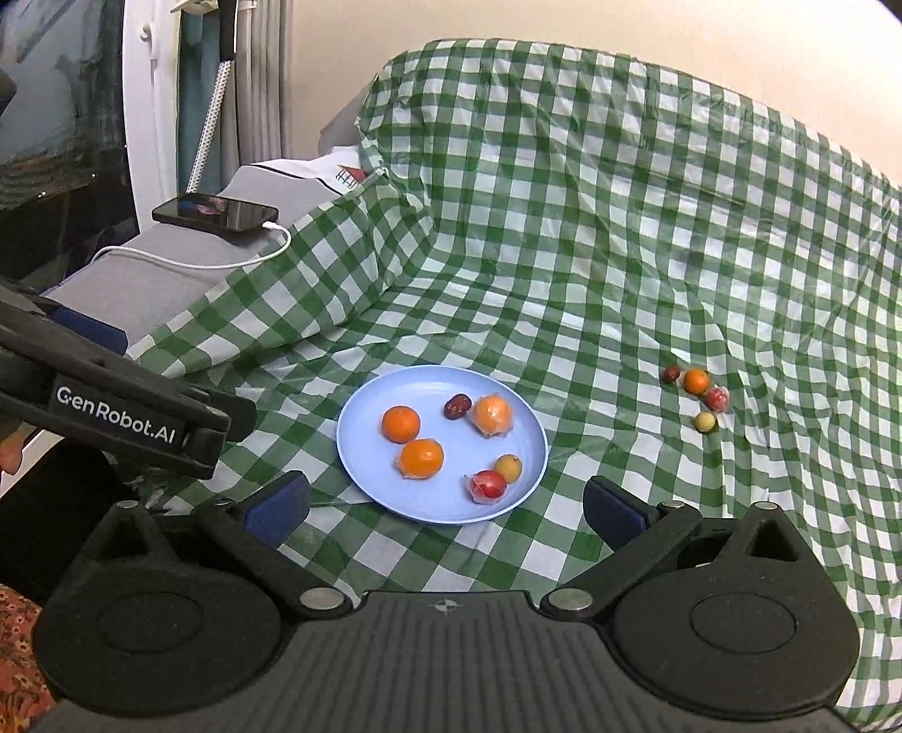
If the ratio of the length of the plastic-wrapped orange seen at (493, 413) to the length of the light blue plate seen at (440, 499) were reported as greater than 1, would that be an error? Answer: yes
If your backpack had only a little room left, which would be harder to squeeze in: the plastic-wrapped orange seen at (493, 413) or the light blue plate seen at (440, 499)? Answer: the light blue plate
